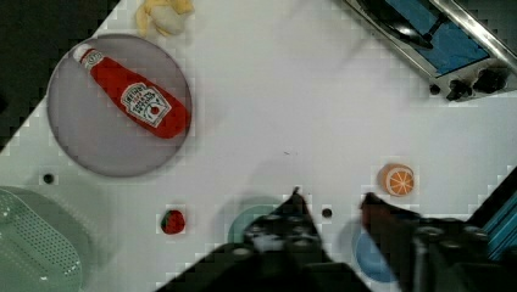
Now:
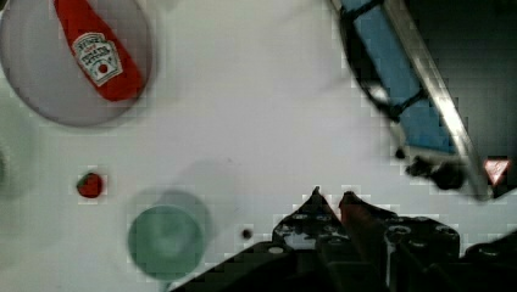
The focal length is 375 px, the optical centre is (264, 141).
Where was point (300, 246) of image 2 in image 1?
on the gripper
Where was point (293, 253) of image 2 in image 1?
on the gripper
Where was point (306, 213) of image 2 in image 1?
on the gripper
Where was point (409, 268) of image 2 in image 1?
on the gripper
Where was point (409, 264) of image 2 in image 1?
on the gripper
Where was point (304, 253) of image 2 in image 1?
on the gripper
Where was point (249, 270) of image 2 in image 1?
on the gripper
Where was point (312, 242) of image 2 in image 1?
on the gripper
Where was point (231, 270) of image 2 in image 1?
on the gripper
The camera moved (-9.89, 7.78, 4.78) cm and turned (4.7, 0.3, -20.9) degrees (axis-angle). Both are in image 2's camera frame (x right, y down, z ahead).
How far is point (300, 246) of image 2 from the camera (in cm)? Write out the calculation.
Match in image 1: it moves with the camera, so can't triangulate
Depth by eye ≈ 11.6 cm
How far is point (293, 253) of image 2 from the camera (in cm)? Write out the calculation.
Match in image 1: it moves with the camera, so can't triangulate
Depth by eye ≈ 11.1 cm
